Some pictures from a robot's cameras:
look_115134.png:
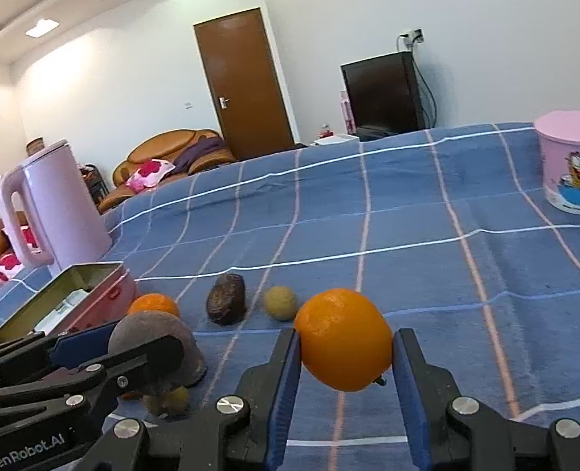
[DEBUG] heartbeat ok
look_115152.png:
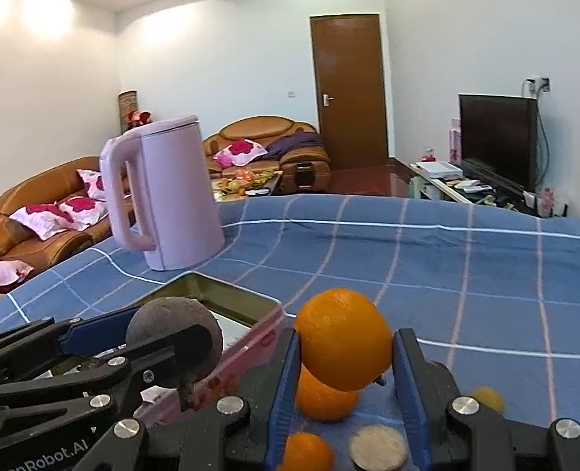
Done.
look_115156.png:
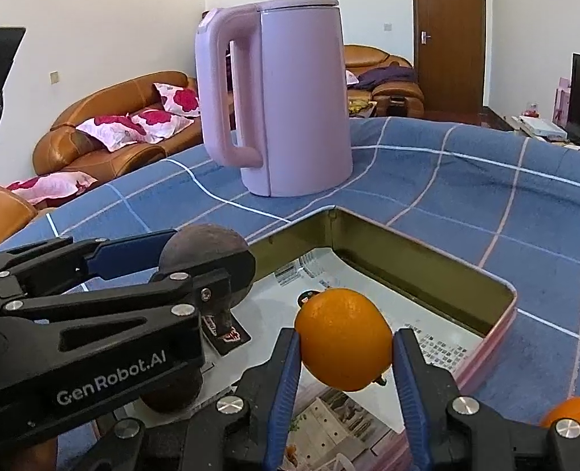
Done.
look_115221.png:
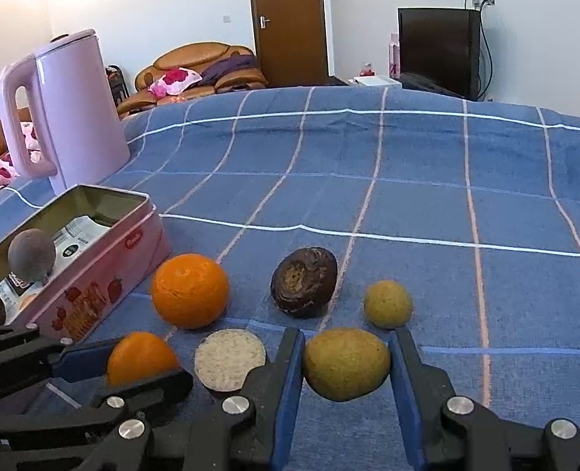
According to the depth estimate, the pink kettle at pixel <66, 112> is 14.8 inches from the camera.
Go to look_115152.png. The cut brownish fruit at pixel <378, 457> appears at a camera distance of 6.4 inches.
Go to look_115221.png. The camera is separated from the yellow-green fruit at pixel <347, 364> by 4.0 inches.
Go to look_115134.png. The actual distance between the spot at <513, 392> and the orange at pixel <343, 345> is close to 3.9 inches.
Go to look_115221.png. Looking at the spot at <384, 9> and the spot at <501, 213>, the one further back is the spot at <384, 9>.
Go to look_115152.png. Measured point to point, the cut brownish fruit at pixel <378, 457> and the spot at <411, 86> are 145.5 inches apart.
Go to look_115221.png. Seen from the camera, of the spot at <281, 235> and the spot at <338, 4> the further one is the spot at <338, 4>.
